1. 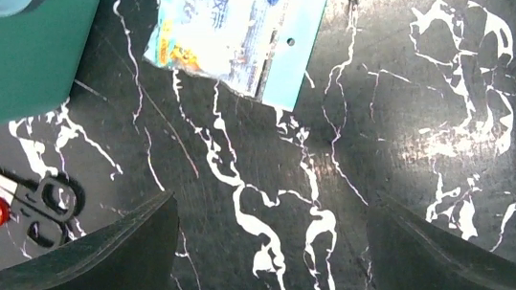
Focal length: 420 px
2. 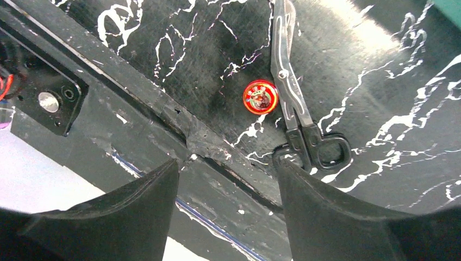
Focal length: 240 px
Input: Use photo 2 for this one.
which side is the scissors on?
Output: right
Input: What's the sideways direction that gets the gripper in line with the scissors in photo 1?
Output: left
